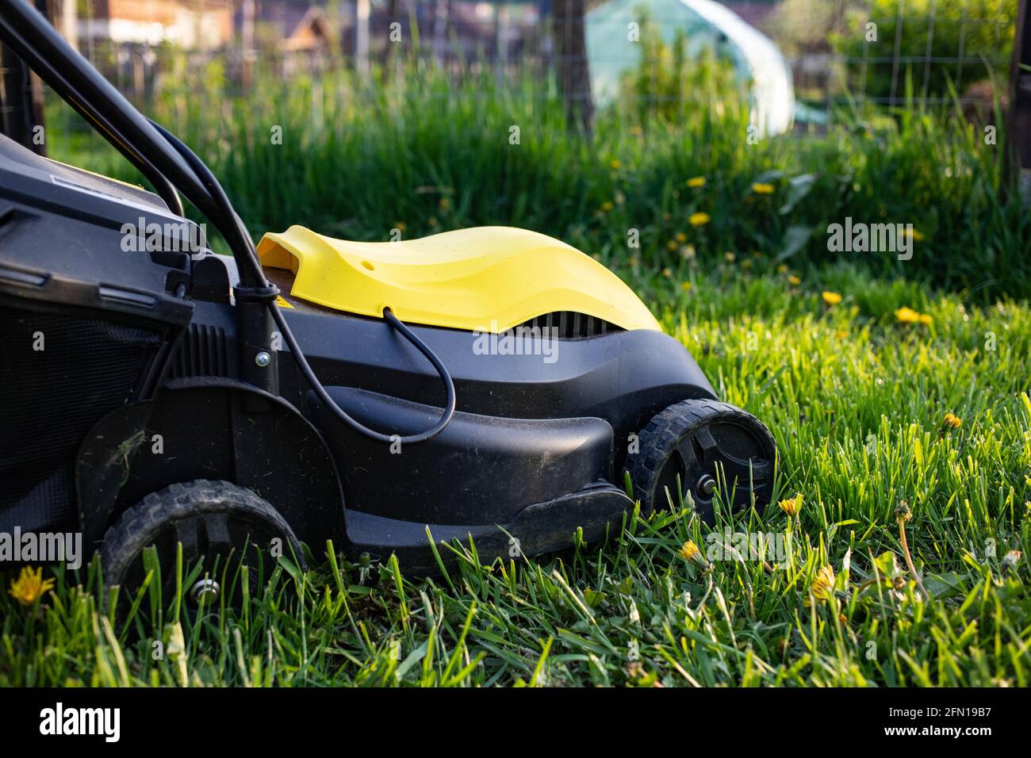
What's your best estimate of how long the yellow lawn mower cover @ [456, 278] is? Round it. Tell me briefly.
Judging from the image, the yellow lawn mower cover @ [456, 278] is about 1 foot long.
